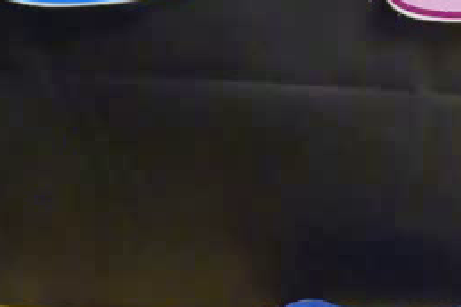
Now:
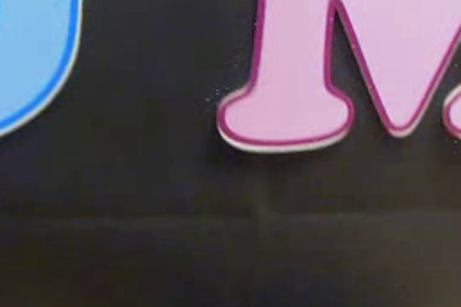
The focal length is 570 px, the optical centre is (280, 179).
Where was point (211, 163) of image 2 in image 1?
[373, 35]
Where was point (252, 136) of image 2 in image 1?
[417, 5]
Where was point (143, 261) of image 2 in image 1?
[300, 136]
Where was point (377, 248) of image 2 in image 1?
out of view
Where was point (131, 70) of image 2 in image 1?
out of view
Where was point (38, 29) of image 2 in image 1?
out of view
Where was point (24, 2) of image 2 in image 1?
out of view
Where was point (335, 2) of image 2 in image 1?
out of view
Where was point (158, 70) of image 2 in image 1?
out of view
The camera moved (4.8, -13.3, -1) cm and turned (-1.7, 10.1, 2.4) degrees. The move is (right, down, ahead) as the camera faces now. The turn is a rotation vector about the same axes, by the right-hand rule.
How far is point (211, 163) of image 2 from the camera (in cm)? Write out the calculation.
In image 1: (373, 35)
Lens distortion: too large to triangulate
Depth by eye ≈ 45.0 cm
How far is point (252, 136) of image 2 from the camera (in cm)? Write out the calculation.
In image 1: (417, 5)
Lens distortion: too large to triangulate
Depth by eye ≈ 44.1 cm
